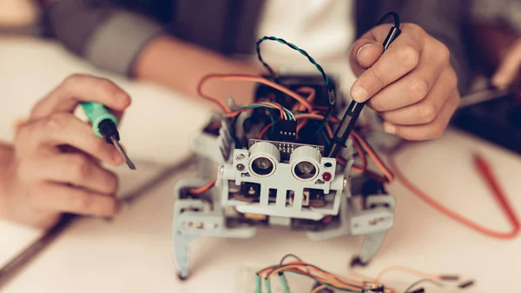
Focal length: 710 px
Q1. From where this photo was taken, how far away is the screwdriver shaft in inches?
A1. 17.3 inches

